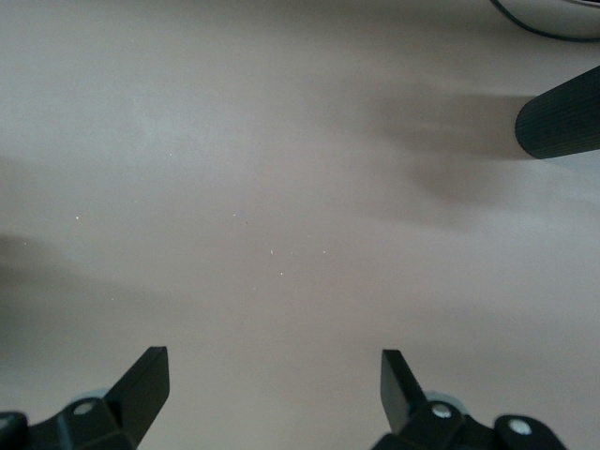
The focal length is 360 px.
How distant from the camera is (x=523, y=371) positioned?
0.578 m

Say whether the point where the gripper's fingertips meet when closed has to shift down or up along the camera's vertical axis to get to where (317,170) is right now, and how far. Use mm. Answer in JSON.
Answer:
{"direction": "up", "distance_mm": 149}

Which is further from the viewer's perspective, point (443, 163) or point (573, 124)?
point (443, 163)

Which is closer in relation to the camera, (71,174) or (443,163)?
(443,163)

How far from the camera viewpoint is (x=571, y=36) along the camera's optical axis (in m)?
0.538

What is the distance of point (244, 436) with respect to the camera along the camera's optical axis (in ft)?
2.012

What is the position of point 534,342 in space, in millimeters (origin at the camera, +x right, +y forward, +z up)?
(371, 574, -186)

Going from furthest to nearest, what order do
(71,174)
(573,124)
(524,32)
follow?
(71,174), (524,32), (573,124)

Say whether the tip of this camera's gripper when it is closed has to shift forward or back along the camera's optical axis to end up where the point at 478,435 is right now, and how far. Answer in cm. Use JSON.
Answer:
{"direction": "back", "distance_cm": 6.3}

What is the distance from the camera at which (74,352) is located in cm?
62.1

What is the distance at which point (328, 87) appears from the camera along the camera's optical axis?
0.565 meters

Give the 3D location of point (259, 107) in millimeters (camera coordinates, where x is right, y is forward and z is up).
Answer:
(-68, 573, 188)

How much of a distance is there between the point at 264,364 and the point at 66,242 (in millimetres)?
393

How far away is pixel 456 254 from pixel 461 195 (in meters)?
0.093

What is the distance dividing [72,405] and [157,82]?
57.8cm

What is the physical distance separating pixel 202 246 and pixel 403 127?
37.2 centimetres

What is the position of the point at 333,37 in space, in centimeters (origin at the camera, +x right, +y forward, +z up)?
(4.8, 55.9, 29.2)

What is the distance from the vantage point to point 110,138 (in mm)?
591

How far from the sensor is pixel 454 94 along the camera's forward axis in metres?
0.554

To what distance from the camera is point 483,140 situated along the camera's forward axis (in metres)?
0.557

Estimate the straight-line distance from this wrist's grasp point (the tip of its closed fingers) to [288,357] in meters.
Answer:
0.463

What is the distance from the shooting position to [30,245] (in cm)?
61.2

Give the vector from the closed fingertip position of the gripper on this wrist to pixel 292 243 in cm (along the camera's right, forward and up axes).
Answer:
(-0.6, 42.1, 3.3)

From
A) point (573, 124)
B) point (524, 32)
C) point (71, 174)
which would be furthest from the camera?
point (71, 174)

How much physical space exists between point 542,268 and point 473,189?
16.5cm

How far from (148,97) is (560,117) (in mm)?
584
